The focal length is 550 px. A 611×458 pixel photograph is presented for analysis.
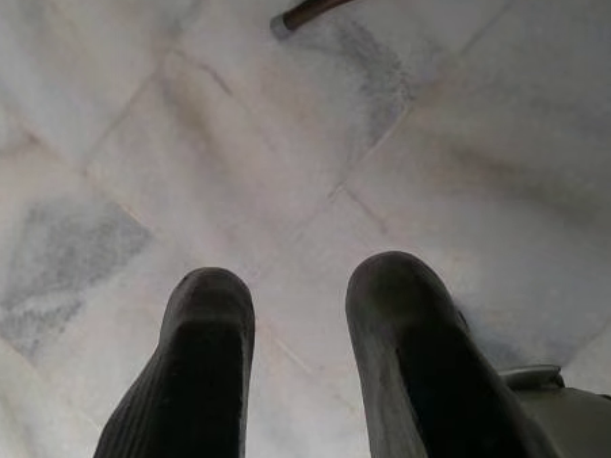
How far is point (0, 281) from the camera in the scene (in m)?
0.70

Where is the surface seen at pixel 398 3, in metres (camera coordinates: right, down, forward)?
(0.103, -0.251, 0.642)

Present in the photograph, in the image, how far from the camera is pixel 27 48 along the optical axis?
0.71m

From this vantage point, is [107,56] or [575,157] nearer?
[575,157]

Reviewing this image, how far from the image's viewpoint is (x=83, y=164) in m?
0.69

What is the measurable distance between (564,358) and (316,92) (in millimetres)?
399

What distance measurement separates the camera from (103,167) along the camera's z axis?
68.6 centimetres

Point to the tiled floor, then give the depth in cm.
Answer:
(99, 145), 68.8 cm

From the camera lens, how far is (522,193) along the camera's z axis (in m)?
0.61

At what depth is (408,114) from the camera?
636 mm

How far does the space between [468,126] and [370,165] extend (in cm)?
11.2

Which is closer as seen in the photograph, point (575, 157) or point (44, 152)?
point (575, 157)

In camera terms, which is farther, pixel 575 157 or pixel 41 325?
pixel 41 325

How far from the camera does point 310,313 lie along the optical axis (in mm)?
638

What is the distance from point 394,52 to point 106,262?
1.399 feet

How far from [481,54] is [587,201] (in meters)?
0.19

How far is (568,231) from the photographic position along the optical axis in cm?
60.6

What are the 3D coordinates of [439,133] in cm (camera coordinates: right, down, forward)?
(14.7, -10.5, 63.0)
